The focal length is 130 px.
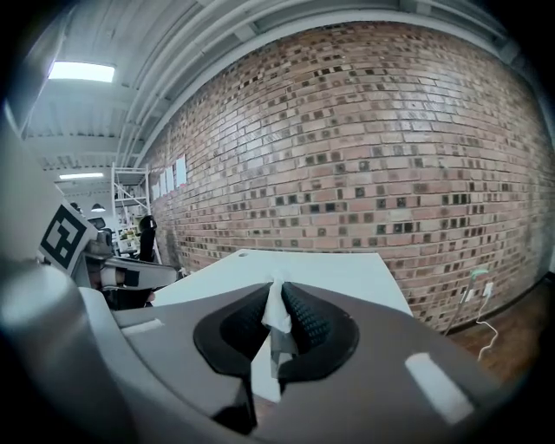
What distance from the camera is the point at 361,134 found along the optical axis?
49.0cm

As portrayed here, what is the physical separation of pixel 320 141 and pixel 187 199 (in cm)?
123.0

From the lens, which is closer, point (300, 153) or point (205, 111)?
point (300, 153)

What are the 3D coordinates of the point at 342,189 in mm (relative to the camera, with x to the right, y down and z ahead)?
(296, -140, 571)

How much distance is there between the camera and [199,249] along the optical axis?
44.19 inches

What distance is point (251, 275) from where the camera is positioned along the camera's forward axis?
504mm

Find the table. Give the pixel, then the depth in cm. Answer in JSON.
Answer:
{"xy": [329, 266], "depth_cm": 49.5}

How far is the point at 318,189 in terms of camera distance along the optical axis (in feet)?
2.023

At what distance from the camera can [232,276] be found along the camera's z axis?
50.5 cm

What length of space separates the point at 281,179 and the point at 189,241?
1.161m

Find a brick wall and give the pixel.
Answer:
(390, 131)

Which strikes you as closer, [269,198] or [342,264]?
[342,264]

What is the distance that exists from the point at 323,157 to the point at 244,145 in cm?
50.7

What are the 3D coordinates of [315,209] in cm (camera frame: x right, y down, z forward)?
(18.2, -4.9, 63.9)

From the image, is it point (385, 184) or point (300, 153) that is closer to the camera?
point (385, 184)

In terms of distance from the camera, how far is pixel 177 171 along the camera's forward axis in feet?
3.829

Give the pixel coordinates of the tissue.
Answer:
(277,309)

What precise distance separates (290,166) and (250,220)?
411 millimetres

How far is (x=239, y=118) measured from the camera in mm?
745

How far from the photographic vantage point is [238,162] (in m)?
0.794
